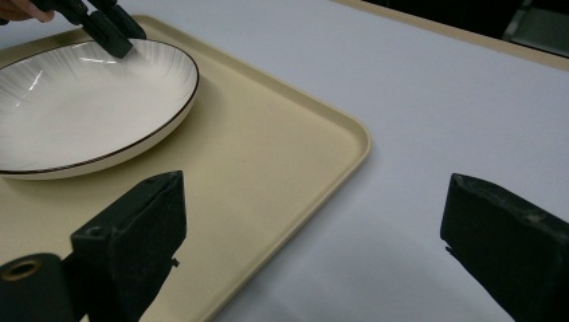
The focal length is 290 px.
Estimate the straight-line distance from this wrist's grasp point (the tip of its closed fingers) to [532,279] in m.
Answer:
0.070

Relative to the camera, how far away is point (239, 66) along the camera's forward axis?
0.307 metres

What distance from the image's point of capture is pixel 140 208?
0.065m

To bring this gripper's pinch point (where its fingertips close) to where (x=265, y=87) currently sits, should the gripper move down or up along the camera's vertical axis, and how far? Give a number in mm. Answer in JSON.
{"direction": "up", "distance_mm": 79}

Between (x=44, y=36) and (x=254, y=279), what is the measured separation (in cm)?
42.7

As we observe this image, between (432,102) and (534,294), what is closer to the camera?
(534,294)

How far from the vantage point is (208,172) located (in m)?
0.223

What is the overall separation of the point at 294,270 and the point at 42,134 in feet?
0.788

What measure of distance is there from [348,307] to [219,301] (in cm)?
7.2

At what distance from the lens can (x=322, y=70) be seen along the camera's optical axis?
12.83 inches

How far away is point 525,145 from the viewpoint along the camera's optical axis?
0.249 m

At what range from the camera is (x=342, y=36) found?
37.9 centimetres

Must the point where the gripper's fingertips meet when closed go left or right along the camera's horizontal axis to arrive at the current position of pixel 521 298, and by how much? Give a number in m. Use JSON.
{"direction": "right", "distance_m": 0.044}

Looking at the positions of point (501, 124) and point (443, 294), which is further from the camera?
point (501, 124)

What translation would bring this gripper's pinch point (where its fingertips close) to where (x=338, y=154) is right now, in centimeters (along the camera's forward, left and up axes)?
(12.1, -3.5, 1.1)

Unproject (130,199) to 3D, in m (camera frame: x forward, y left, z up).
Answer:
(0.070, 0.037, -0.009)

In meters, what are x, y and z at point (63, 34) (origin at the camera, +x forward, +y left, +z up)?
(0.352, 0.268, 0.154)

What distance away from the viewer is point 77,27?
393 millimetres

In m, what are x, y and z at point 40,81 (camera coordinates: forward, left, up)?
(0.275, 0.231, 0.076)

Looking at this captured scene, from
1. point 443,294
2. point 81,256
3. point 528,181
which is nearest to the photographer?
point 81,256

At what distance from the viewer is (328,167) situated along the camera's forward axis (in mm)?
225

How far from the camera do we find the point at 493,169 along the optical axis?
0.232m

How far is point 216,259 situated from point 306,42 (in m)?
0.292

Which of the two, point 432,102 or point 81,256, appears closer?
point 81,256

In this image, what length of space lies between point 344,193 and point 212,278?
108 mm

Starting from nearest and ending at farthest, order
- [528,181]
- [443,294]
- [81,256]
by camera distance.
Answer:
[81,256], [443,294], [528,181]

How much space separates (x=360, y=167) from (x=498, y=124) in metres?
0.148
